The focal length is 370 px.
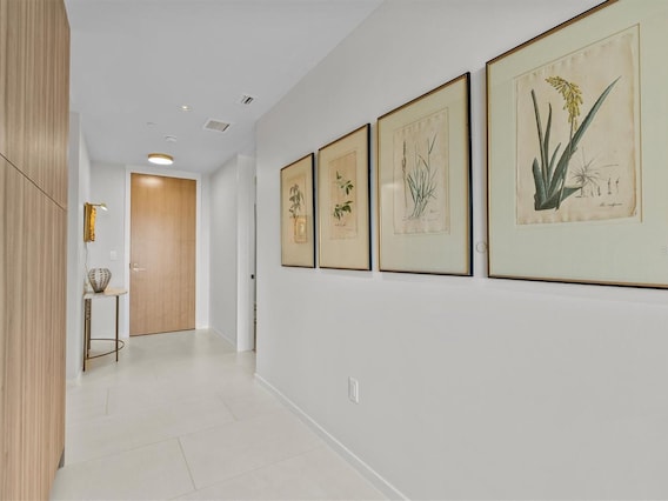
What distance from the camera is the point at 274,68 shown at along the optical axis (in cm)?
241

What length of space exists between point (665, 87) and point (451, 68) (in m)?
0.74

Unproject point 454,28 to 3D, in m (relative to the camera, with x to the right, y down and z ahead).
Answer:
(0.48, -0.88, 1.48)

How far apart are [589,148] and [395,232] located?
84cm

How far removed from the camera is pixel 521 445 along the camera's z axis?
125cm

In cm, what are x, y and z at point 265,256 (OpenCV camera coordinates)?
(-60, 6, 319)

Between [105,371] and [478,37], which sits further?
[105,371]

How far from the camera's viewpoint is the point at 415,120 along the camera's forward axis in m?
1.63

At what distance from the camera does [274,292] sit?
2.99 meters

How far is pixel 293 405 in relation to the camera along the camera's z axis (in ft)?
8.72

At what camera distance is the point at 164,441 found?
2.26 m

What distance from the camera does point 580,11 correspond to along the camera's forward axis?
3.61 ft

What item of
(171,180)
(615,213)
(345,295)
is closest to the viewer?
(615,213)

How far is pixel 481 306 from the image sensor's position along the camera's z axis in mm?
1378

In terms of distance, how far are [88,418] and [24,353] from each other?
68.6 inches

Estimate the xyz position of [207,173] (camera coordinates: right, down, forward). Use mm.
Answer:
(-1872, -1139, 5429)

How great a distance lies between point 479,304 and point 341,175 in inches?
43.5

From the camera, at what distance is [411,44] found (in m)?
1.68

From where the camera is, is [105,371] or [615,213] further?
[105,371]

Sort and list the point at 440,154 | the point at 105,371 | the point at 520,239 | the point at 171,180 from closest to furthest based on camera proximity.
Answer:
the point at 520,239 < the point at 440,154 < the point at 105,371 < the point at 171,180

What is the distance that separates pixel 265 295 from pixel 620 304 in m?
2.54

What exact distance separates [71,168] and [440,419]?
137 inches

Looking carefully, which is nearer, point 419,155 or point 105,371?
point 419,155
